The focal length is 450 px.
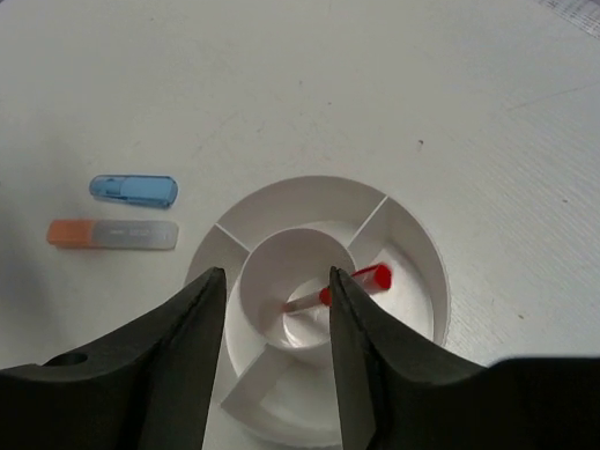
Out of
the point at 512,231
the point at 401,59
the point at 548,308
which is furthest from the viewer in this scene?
the point at 401,59

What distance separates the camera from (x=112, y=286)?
0.379 m

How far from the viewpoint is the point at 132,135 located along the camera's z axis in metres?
0.436

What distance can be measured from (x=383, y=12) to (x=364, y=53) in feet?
0.166

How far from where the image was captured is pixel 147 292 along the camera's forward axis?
371 millimetres

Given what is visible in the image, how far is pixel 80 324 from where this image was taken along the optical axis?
37.2 cm

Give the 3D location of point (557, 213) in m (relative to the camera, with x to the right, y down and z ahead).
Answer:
(0.187, -0.008, 0.327)

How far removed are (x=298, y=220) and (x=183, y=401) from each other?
0.209 meters

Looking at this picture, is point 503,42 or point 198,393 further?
point 503,42

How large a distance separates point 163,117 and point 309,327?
25.0 cm

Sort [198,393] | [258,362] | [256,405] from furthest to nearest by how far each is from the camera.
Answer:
[256,405], [258,362], [198,393]

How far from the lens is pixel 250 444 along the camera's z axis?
311mm

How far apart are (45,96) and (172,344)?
19.51 inches

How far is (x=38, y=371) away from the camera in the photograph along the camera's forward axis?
6.0cm

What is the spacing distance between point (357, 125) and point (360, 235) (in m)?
0.164

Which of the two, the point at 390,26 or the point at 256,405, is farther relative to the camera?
the point at 390,26

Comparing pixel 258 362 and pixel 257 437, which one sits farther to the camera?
pixel 257 437

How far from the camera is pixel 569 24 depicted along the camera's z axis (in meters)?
0.384

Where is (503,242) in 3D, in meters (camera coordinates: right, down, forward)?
(0.147, 0.013, 0.327)

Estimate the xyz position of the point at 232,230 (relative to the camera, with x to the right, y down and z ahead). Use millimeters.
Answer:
(-41, 4, 277)

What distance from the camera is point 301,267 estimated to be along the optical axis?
0.253 metres

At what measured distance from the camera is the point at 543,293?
309mm

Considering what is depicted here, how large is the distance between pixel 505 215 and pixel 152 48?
383 mm
